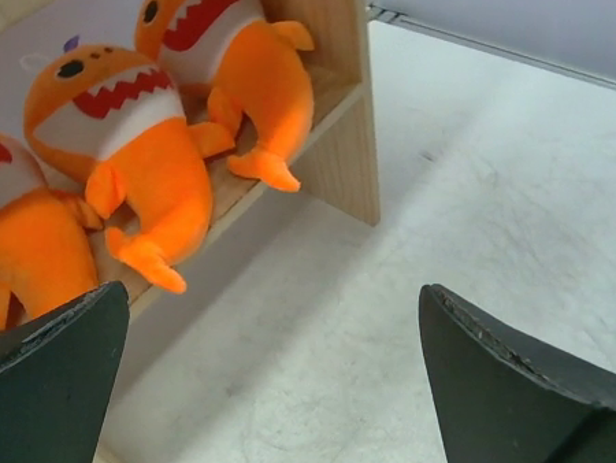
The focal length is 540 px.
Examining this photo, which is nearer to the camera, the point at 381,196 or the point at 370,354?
the point at 370,354

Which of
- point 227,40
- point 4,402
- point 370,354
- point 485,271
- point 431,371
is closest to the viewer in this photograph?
point 4,402

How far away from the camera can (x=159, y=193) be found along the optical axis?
1.217ft

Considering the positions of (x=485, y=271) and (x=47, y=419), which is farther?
(x=485, y=271)

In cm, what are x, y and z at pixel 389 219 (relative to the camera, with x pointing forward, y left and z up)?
(65.6, -9.8, 1.4)

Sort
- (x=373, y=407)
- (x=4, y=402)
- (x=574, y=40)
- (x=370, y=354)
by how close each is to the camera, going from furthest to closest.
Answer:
(x=574, y=40) > (x=370, y=354) > (x=373, y=407) > (x=4, y=402)

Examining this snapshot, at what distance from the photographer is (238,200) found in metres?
0.419

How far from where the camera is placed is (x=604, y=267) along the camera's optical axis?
1.888ft

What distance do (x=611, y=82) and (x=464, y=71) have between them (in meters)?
0.196

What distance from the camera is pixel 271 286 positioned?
62.2 cm

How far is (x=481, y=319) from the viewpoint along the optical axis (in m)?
0.114

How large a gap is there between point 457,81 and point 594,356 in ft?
1.436

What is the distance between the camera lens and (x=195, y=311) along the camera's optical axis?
617 mm

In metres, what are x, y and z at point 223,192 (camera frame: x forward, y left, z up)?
(0.424, 0.067, 0.031)

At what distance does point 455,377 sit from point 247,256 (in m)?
0.546

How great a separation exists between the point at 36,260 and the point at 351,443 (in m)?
0.325

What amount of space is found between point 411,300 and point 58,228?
369mm

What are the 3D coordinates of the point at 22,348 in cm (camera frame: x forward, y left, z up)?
(9.4, 5.1, -2.1)

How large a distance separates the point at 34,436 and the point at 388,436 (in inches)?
17.85

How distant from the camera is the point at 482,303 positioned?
57.2cm

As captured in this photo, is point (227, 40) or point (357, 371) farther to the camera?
point (357, 371)

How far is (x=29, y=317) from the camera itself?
345mm

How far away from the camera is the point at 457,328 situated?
11.6 centimetres
